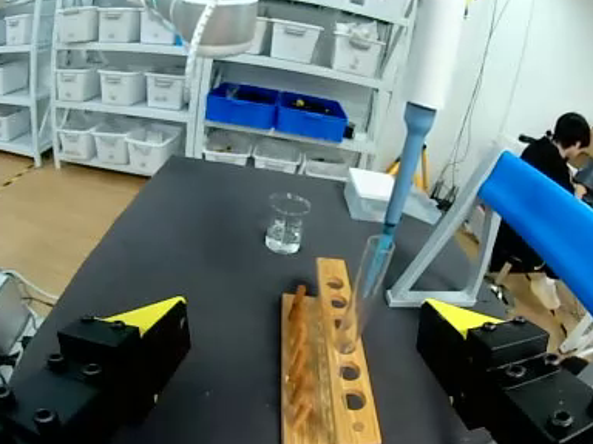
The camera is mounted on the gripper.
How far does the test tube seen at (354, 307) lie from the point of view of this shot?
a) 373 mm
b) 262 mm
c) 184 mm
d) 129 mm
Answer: b
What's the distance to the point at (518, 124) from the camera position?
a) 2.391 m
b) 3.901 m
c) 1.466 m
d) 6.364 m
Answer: a
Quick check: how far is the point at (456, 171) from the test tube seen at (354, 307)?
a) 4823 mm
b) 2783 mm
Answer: b
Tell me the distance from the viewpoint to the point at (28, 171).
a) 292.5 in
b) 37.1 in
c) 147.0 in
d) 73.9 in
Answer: d
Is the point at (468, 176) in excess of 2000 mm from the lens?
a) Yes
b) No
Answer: a
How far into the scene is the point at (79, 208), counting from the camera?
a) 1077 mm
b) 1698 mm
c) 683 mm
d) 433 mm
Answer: b
